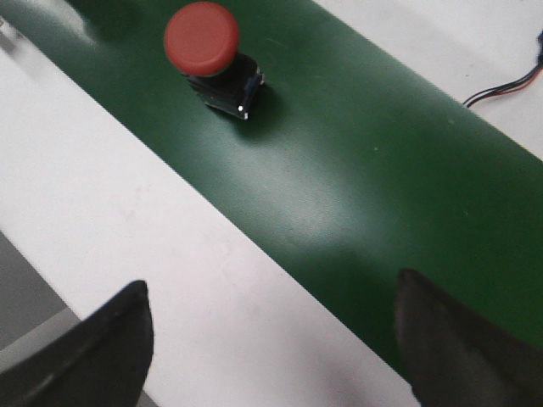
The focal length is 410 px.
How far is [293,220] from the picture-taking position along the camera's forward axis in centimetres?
23.8

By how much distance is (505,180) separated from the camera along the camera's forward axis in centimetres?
22.9

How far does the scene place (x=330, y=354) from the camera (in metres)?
0.300

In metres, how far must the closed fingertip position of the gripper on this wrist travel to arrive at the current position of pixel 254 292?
0.201

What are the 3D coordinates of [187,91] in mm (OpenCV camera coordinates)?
(-53, -62, 252)

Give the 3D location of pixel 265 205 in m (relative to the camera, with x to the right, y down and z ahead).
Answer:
(-0.005, 0.006, 0.240)

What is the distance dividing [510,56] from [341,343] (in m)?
0.240

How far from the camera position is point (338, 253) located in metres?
0.233

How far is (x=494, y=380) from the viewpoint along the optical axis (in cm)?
6.9

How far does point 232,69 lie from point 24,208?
0.726 feet

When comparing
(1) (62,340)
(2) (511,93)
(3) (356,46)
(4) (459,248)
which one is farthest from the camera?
(2) (511,93)

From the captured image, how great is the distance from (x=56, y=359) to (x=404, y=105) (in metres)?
0.215

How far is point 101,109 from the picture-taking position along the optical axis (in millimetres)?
332

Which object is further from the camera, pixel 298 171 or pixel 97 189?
pixel 97 189

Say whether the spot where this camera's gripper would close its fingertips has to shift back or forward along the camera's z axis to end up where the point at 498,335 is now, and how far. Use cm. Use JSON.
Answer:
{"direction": "back", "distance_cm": 3.7}

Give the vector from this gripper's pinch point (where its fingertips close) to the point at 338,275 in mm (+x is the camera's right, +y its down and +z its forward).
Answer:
(35, 13, 116)

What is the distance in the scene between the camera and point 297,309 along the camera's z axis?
1.008ft

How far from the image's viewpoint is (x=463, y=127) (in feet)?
0.771

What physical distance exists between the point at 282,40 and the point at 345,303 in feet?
0.524

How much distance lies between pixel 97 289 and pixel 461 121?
27.4 centimetres

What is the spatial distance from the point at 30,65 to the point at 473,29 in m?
0.347

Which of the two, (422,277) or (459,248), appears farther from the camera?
(459,248)

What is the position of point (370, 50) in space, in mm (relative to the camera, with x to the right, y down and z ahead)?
(57, -85, 247)

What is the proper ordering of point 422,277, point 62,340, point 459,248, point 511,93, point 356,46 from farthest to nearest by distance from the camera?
point 511,93 > point 356,46 > point 459,248 > point 422,277 > point 62,340

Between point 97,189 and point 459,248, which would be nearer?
point 459,248

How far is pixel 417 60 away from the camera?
0.313m

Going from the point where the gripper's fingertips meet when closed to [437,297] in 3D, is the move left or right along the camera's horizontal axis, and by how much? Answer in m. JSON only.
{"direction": "right", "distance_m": 0.037}
